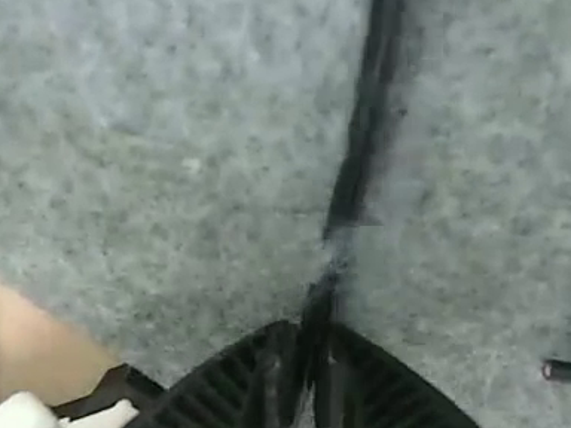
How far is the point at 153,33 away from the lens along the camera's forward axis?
112 mm

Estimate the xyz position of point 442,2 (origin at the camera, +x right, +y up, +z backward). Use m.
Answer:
(0.023, 0.032, -0.100)

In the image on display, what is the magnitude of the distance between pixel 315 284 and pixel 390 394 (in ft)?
0.098

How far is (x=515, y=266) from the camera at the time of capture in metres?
0.118

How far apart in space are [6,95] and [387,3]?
68mm

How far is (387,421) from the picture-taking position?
0.326 feet

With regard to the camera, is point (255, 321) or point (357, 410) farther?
point (255, 321)

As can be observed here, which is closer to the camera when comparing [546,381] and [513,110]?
[513,110]

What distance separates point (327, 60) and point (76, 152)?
4.9 cm

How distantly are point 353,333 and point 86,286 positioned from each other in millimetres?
55

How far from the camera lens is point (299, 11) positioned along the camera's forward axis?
0.347ft

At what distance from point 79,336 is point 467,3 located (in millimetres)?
103

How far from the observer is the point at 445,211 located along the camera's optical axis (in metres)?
0.116

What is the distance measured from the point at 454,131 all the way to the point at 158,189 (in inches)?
2.13

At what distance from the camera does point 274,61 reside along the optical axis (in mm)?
110

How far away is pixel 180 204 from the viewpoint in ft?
0.414

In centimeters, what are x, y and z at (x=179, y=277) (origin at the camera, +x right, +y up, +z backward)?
(-2.1, -1.2, -13.4)

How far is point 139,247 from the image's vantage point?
0.434ft

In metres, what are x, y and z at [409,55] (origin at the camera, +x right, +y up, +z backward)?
(0.019, 0.025, -0.105)

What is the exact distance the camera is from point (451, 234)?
0.118 metres
